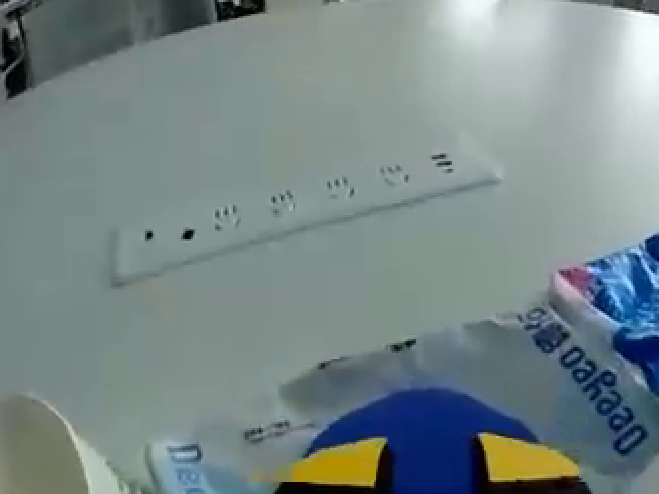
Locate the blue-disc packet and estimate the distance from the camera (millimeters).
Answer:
(440, 429), 163 millimeters

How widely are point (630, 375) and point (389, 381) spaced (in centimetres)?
11.2

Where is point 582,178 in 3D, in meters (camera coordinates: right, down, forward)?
(0.201, -0.058, 0.292)

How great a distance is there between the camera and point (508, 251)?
245mm

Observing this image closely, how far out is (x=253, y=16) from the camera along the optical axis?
0.682m

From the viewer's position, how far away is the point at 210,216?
29.8 cm

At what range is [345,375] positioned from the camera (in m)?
0.185

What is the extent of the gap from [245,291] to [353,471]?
0.169 metres

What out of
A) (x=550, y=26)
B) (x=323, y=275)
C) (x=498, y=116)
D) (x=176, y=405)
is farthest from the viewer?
(x=550, y=26)

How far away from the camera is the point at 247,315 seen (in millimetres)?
234

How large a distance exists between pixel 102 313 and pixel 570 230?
1.046ft

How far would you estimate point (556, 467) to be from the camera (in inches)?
2.95

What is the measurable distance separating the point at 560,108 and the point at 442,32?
25.7 cm

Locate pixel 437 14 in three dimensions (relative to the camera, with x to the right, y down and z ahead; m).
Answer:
(0.163, -0.399, 0.626)

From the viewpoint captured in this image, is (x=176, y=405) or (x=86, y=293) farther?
(x=86, y=293)

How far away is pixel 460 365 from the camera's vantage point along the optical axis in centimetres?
18.3

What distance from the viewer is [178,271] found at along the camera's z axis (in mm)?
263

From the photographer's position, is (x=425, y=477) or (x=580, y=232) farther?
(x=580, y=232)
